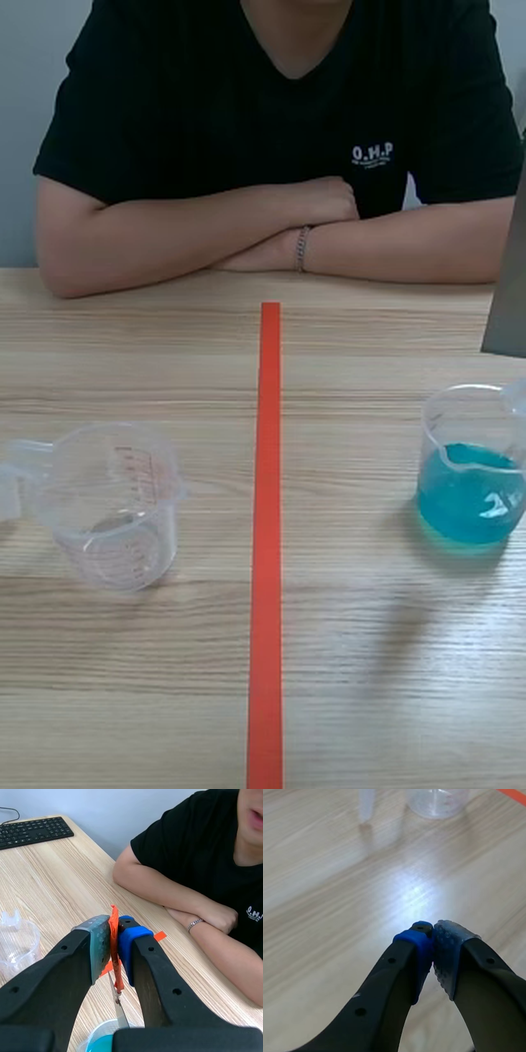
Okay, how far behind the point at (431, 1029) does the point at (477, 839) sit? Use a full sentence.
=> The distance from the camera to the point at (477, 839) exceeds that to the point at (431, 1029) by 4.1 in.
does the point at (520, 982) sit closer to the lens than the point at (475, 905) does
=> yes
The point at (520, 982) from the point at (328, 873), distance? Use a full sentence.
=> From the point at (520, 982) to the point at (328, 873) it is 9.4 in.
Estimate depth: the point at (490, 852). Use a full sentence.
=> From the viewpoint of this photo, the point at (490, 852) is 11.1 in away.
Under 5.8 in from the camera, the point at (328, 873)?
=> no
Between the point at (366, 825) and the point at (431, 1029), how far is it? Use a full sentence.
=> The straight-line distance between the point at (431, 1029) and the point at (366, 825) is 9.3 in.
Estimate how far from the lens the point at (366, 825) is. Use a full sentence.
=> The z-distance from the camera to the point at (366, 825) is 12.3 in.
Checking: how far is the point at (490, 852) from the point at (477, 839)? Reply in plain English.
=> Straight-line distance, the point at (490, 852) to the point at (477, 839): 0.9 in.
